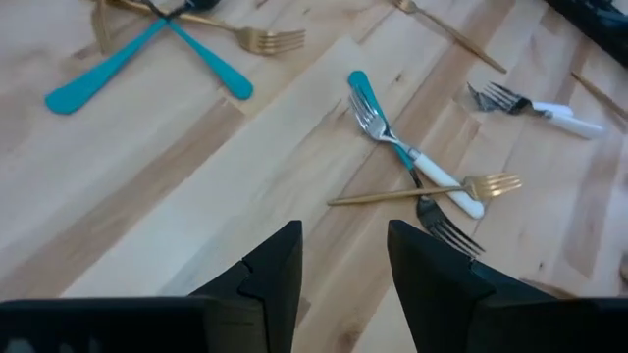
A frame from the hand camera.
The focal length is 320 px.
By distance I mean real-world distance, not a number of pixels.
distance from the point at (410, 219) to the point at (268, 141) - 14.1 cm.
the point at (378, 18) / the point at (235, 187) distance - 25.4 cm.
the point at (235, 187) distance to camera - 24.6 cm.
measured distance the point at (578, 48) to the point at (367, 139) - 39.9 cm.
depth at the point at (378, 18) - 35.6 cm.
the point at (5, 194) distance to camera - 20.1 cm.
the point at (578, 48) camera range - 45.6 cm.
